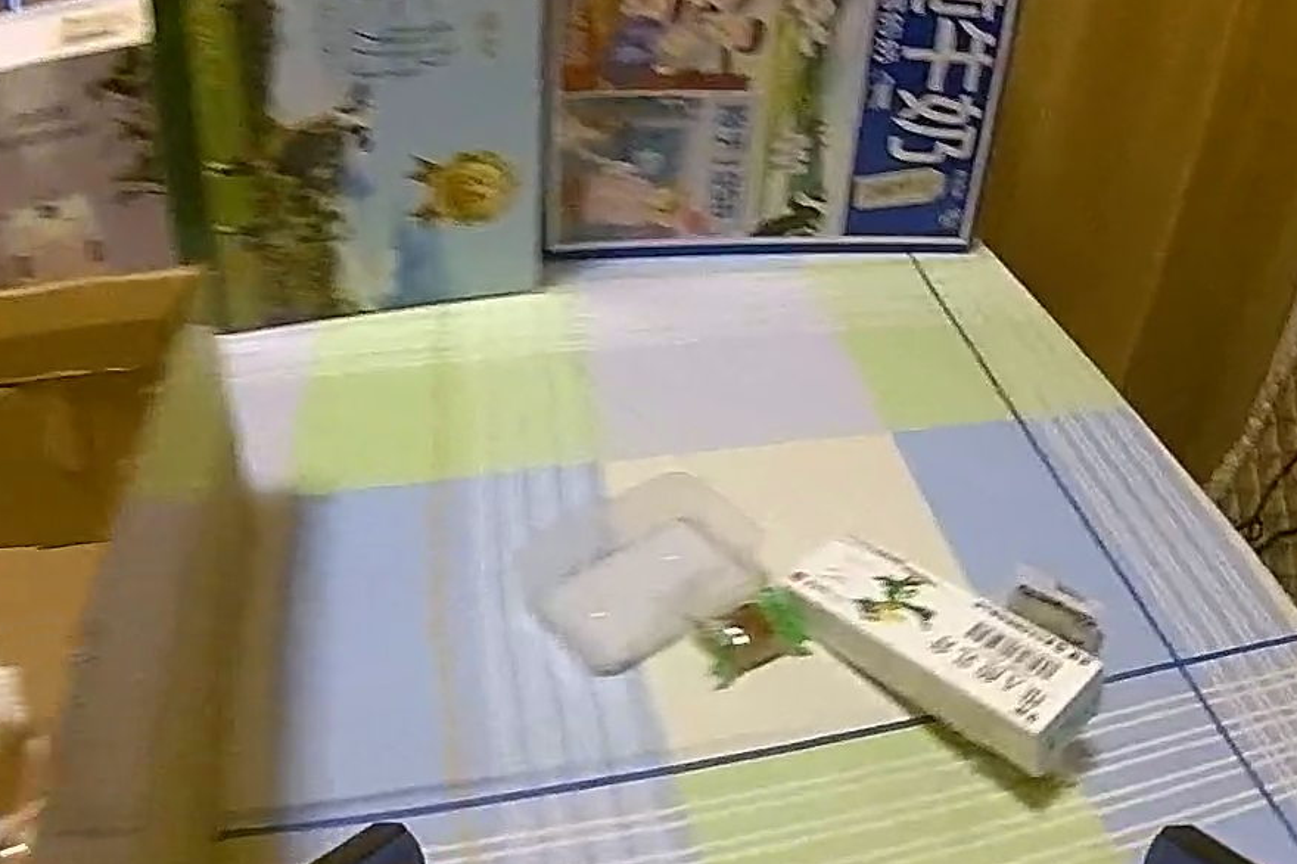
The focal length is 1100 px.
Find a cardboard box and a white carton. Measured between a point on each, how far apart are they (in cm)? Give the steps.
Cardboard box: pixel (16, 474), depth ≈ 38.6 cm
White carton: pixel (974, 665), depth ≈ 38.1 cm
Offset in the image plane ≈ 40.6 cm
Depth offset = 38.6 - 38.1 = 0.5 cm
Total distance = √(offset in the image plane² + depth offset²) = √(40.6² + 0.5²) = 40.6 cm
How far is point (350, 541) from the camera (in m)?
0.450
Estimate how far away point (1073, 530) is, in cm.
51.4
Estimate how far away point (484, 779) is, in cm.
37.4
